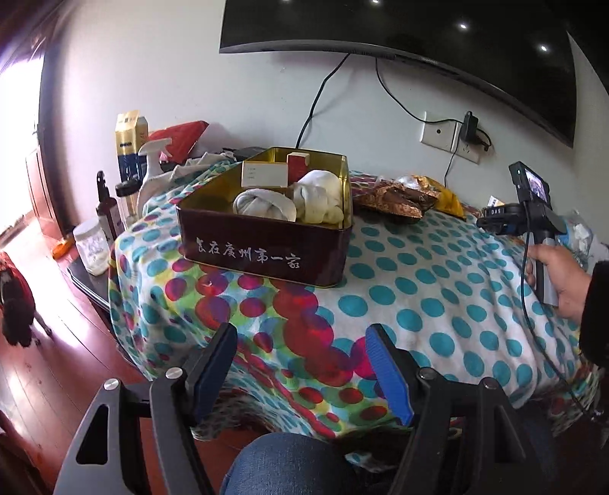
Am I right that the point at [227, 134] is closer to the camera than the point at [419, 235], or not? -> No
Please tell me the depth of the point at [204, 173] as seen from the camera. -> Around 43.9 cm
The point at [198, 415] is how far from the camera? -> Around 5.8 cm
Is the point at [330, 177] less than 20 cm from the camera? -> No
